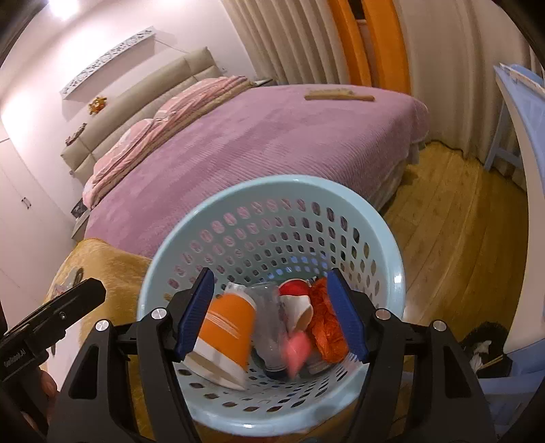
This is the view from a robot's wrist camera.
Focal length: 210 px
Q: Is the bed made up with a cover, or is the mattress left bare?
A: The bed is made up, with a pinkish-purple cover spread over it.
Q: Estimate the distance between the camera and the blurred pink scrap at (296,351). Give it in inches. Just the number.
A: 9.4
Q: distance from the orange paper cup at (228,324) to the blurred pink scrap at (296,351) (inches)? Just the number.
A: 4.0
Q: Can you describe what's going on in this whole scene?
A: This is a bedroom with a wooden floor, curtains and a bed with a pinkish-purple cover and a padded headboard. In the foreground, a dark gripper's fingers reach over a round, pale blue basket full of holes. Inside the basket are a few discarded-looking items, including an orange and white cup and a crumpled orange-red piece.
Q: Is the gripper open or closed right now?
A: The gripper is open, with its two dark fingers spread apart.
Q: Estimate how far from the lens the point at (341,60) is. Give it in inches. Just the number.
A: 47.8
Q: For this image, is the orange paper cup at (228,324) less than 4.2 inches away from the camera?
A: No.
